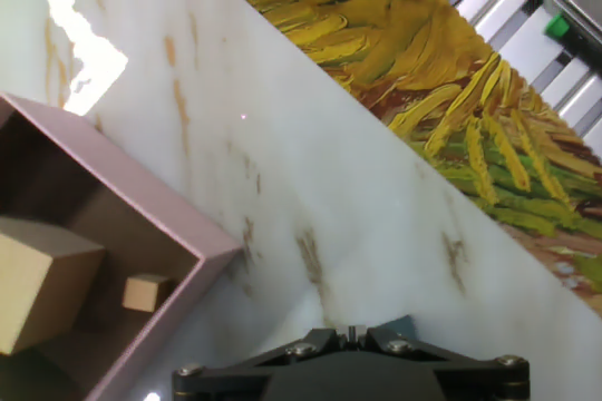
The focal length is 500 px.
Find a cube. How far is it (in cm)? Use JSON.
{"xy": [144, 292], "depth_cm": 31.6}
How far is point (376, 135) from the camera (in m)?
0.34
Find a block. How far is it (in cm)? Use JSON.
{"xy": [39, 279], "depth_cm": 28.0}
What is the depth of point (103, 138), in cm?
32.9
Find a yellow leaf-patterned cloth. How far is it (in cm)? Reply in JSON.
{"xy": [468, 124], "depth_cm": 33.2}
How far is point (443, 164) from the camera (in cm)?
33.4
